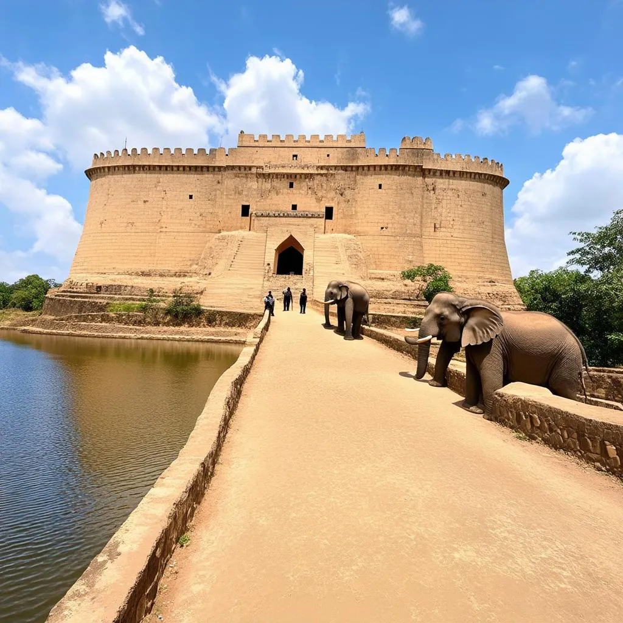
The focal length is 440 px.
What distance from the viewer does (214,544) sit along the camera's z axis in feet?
9.26

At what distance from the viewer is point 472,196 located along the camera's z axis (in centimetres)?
3016

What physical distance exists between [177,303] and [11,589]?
19.6 metres

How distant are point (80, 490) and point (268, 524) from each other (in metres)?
3.37

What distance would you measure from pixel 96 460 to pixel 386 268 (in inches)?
979

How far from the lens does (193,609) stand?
2.20m

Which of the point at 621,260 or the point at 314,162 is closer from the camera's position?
the point at 621,260

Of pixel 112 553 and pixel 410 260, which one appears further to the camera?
pixel 410 260

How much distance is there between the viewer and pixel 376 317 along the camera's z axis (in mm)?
18969

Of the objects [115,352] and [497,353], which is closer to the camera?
[497,353]

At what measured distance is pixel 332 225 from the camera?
99.5ft

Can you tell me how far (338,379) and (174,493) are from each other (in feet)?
16.6

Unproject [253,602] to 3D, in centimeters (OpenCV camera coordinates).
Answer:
(-29, 147, 222)

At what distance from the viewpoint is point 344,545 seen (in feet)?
8.99

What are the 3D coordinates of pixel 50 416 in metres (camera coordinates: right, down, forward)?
(-4.82, 1.94, 8.09)

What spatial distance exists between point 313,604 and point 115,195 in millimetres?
33840

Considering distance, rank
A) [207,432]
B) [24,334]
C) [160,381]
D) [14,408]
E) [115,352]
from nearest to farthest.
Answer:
[207,432]
[14,408]
[160,381]
[115,352]
[24,334]

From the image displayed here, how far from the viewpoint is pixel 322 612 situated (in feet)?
7.05

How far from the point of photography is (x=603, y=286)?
15742 mm

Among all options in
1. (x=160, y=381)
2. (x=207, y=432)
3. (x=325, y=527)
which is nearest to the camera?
(x=325, y=527)

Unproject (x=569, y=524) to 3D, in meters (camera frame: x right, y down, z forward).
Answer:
(1.89, 1.56, 3.21)

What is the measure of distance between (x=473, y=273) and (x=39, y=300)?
37.6 metres

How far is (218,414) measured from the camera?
4.79 metres
